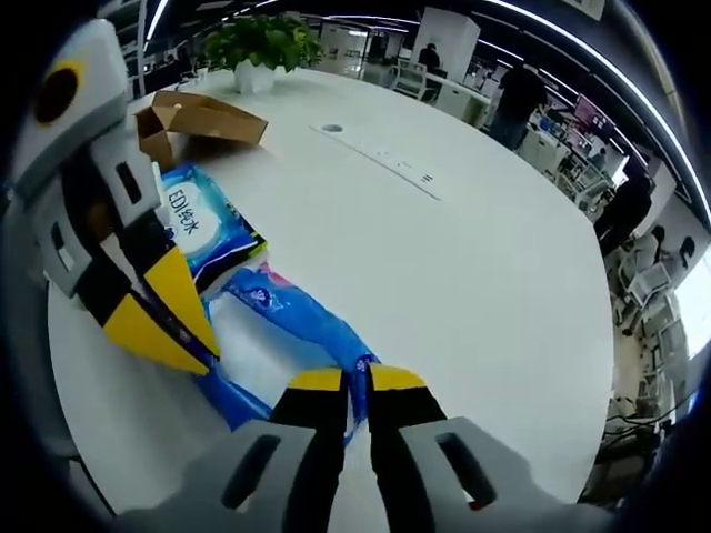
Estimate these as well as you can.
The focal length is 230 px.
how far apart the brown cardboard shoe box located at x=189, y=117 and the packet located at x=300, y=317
Approx. 0.272 m
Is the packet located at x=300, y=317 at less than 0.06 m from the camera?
No
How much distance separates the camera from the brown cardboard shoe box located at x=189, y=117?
Approx. 0.185 m
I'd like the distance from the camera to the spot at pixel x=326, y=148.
Approx. 0.346 m
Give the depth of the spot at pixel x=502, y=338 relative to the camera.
Approx. 0.193 m
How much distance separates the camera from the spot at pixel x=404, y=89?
Approx. 2.476 m
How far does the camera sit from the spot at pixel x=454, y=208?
Approx. 0.306 m
